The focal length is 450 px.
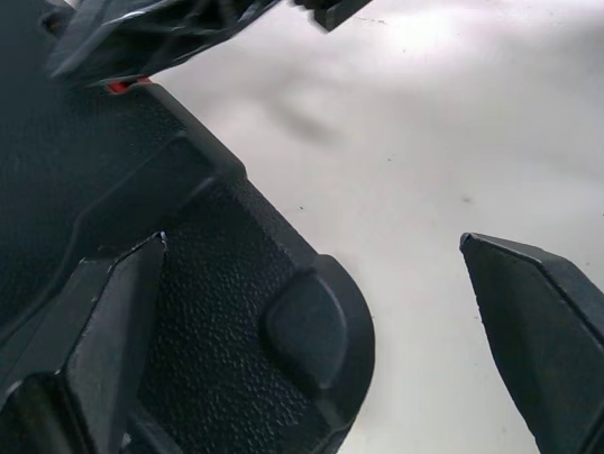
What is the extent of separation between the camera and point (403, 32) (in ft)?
0.630

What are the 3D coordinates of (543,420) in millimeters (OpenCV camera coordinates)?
(40, 33, 76)

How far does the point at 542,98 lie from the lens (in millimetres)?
193

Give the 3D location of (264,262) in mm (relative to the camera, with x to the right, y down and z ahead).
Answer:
(-9, 8, 101)

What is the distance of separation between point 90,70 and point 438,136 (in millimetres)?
126

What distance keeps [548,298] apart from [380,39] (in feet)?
0.474

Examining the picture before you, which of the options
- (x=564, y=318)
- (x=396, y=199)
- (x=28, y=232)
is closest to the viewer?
(x=564, y=318)

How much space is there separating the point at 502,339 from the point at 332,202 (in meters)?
0.079

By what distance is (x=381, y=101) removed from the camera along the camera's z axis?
0.575ft

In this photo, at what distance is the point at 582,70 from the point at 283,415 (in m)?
0.202

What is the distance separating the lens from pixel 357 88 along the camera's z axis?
0.175m

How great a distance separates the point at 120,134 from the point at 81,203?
22mm

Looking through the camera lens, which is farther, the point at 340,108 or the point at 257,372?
the point at 340,108

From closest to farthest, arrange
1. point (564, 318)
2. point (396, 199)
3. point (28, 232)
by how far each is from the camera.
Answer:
1. point (564, 318)
2. point (28, 232)
3. point (396, 199)

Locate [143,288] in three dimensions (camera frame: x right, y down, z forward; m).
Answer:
(-0.032, 0.012, 0.088)

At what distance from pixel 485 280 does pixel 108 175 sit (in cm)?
9.2

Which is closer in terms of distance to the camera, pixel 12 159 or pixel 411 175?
pixel 12 159

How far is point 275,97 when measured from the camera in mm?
166

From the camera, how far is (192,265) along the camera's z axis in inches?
3.89

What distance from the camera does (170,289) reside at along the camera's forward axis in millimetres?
96

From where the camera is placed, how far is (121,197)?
11.0 cm

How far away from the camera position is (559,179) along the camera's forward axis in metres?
0.178

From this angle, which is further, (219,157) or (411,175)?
(411,175)
